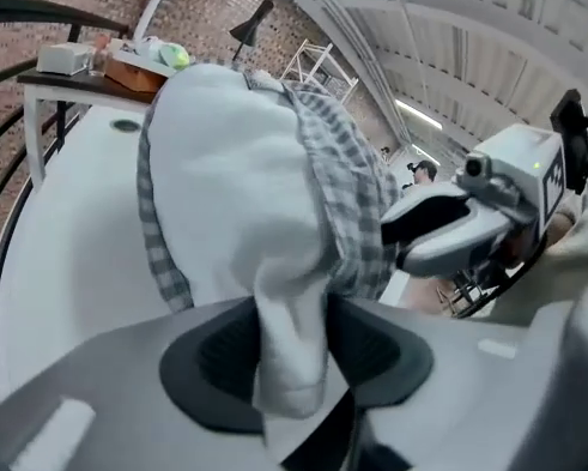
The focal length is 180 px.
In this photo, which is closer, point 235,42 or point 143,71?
point 143,71

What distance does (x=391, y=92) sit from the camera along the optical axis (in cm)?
306.9

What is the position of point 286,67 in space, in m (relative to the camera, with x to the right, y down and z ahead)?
(-0.106, -2.698, 2.189)

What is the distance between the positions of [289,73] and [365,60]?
166.5 centimetres

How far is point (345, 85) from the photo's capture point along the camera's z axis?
2.77 metres

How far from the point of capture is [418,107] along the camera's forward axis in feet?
10.66

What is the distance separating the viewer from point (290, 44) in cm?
188.8

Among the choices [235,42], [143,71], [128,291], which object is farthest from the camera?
[235,42]

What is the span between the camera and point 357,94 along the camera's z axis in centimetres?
329.7

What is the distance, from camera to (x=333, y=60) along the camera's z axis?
1872mm

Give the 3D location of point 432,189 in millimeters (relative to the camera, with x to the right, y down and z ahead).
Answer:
(146, -43, 159)

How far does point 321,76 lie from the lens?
8.424ft

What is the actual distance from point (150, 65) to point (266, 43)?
2.66 metres

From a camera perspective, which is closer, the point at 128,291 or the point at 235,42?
the point at 128,291

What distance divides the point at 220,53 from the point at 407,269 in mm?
3048

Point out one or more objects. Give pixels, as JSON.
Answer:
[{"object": "pillow", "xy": [292, 336]}]

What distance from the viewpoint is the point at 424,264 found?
0.12m

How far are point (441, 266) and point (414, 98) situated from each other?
5.40 metres
